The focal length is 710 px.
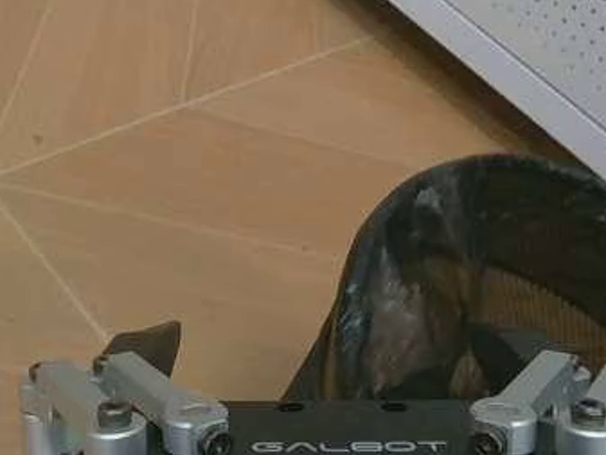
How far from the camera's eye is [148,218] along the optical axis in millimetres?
555

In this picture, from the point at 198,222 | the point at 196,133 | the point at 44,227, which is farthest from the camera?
the point at 196,133

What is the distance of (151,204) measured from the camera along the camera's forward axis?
56.5 centimetres

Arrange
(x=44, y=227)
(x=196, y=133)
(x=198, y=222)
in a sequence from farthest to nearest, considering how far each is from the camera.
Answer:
(x=196, y=133)
(x=198, y=222)
(x=44, y=227)

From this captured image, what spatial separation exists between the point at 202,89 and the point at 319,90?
0.133 m

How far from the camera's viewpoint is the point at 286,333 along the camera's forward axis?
0.537m

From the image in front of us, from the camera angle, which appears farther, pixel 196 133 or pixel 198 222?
pixel 196 133

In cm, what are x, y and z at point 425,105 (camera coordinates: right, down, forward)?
(13.8, -13.9, 79.5)

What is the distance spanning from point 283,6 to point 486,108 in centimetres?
27.0

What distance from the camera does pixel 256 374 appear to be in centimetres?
50.6

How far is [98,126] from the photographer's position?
594mm

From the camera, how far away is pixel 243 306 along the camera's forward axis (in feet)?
1.761

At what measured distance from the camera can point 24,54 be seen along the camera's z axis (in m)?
0.615

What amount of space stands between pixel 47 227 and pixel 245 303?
0.156 meters

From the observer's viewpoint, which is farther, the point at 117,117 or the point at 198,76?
the point at 198,76

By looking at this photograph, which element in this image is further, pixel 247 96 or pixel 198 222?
pixel 247 96

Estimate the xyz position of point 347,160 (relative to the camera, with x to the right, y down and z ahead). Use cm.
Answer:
(4.3, -6.5, 68.6)

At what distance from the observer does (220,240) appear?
22.35 inches

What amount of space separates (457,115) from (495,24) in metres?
0.116

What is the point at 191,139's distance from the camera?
62.7 cm

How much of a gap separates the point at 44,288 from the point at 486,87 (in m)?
0.598

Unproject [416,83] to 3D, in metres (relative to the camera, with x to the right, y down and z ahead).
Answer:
(0.132, -0.169, 0.818)

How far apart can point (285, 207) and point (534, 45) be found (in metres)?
0.317
